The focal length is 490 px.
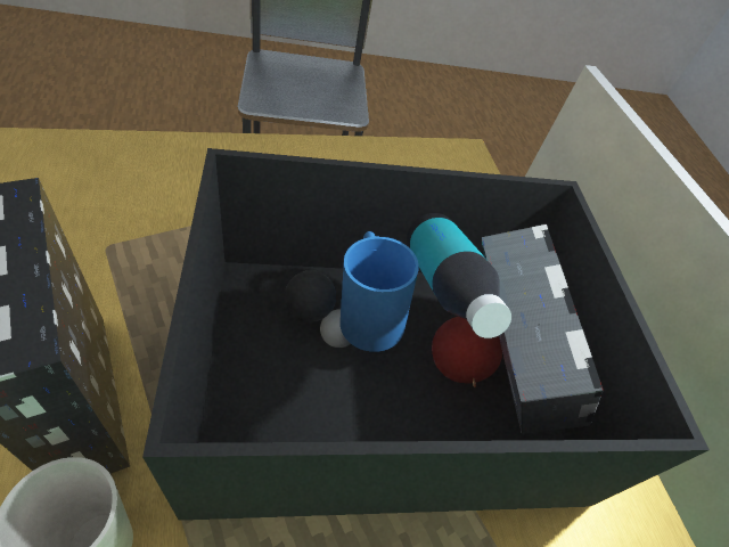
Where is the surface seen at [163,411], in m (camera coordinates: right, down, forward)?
(-0.130, 0.090, 0.316)

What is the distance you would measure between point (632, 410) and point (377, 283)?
26.8 centimetres

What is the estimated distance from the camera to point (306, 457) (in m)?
0.318

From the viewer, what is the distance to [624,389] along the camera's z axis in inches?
17.53

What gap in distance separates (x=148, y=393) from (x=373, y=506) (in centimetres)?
24.8

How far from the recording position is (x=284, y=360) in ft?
1.762

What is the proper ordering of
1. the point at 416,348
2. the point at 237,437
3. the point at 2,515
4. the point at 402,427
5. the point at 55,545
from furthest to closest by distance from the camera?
the point at 416,348 → the point at 402,427 → the point at 237,437 → the point at 55,545 → the point at 2,515

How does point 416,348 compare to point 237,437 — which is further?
point 416,348

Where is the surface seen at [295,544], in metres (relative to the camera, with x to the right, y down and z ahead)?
(-0.061, 0.240, 0.432)

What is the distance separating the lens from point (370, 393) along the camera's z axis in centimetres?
53.0

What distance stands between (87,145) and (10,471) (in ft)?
1.495

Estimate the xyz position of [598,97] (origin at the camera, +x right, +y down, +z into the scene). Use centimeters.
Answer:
(37.4, -28.1, 78.0)

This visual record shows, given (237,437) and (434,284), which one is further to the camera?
(237,437)

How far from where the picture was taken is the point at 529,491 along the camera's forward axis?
0.430m

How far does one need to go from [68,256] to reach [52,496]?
0.190 meters

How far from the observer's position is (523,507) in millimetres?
479

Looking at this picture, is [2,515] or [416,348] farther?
[416,348]

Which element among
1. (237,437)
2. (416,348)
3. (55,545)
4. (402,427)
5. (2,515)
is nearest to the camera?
(2,515)

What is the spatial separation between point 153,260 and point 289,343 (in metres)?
0.202

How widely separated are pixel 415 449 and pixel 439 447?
0.017m

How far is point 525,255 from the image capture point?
0.466m

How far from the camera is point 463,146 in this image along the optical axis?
851 millimetres

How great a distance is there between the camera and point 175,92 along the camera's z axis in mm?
2346
